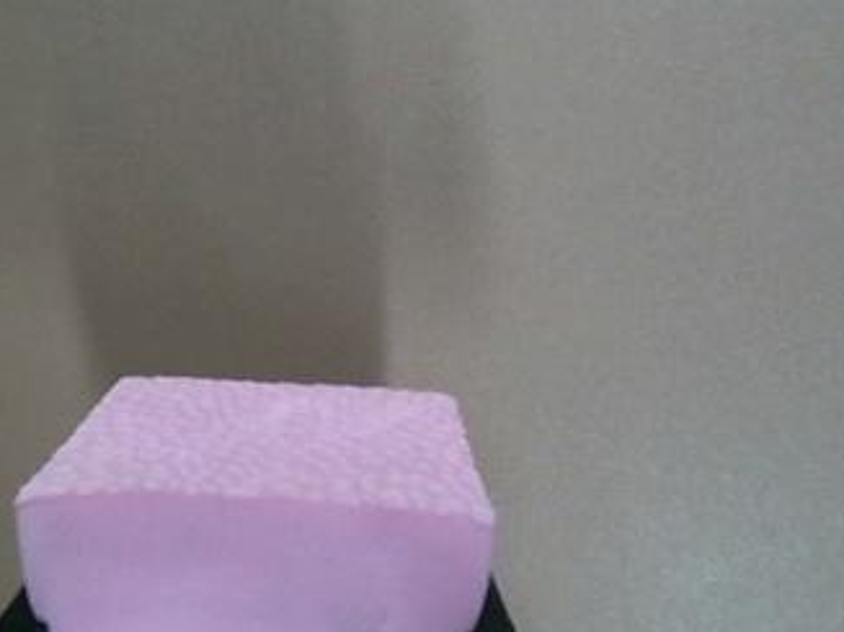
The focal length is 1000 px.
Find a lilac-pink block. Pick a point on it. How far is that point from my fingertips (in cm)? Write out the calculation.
Where the fingertips would meet: pixel (270, 616), depth ≈ 16.4 cm
Lilac-pink block: pixel (259, 561), depth ≈ 12.2 cm
Forward = object depth - fingertip depth = 12.2 - 16.4 = -4.2 cm
Right of the fingertips ≈ 0.1 cm
Down from the fingertips ≈ -2.3 cm
Straight-line distance = √(forward² + right² + down²) = √((-4.2)² + 0.1² + (-2.3)²) = 4.8 cm
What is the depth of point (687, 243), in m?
0.222
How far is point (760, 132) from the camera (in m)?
0.219
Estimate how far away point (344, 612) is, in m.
0.122
